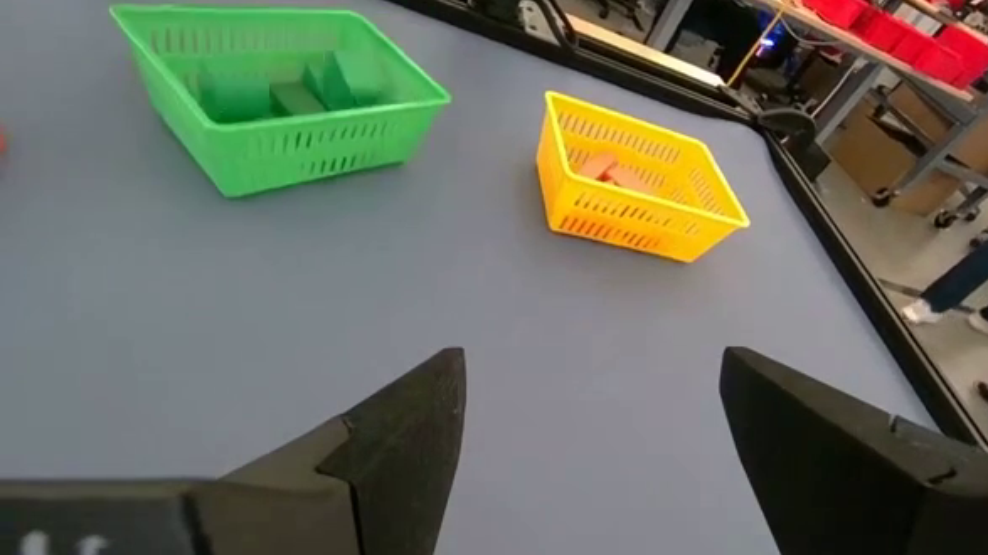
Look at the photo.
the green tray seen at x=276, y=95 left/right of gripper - left
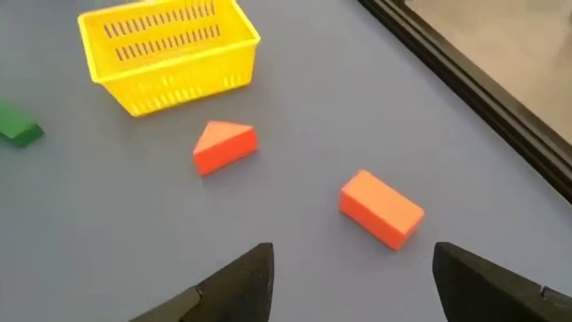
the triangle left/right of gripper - left
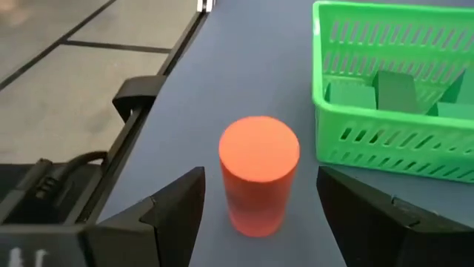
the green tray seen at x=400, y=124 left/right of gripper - right
